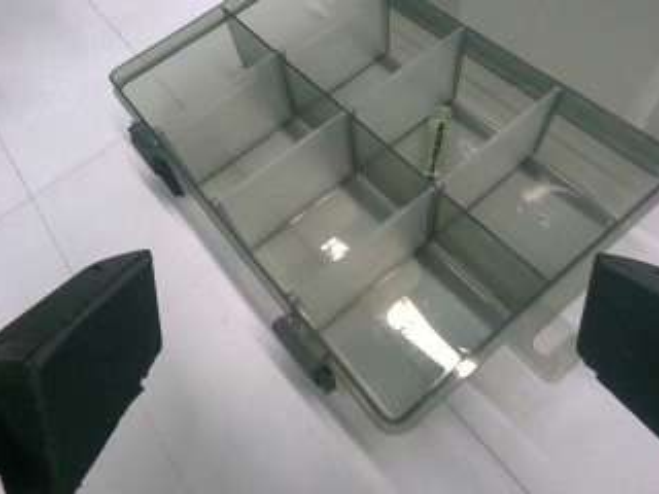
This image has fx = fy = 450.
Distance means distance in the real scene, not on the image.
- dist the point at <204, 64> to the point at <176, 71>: 16 mm
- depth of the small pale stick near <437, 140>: 203 mm
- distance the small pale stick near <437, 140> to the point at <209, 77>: 125 mm
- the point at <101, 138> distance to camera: 244 mm
